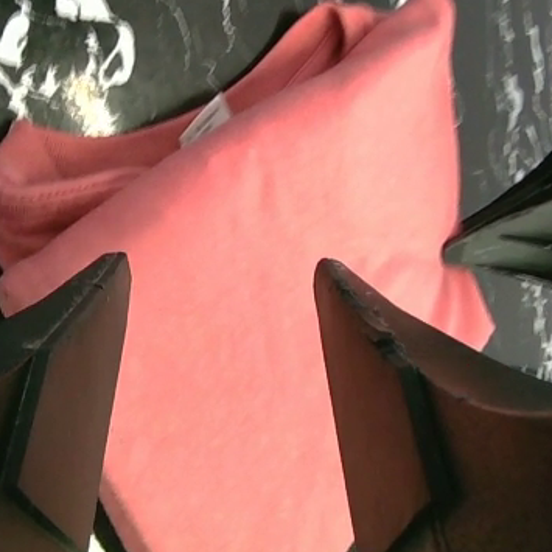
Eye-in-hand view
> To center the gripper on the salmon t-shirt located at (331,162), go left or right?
Right, judging by the image.
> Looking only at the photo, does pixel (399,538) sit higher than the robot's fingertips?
No.
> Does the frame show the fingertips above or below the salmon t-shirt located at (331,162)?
The fingertips appear below the salmon t-shirt located at (331,162) in the frame.
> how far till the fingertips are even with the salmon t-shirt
About 8.1 cm, forward only.
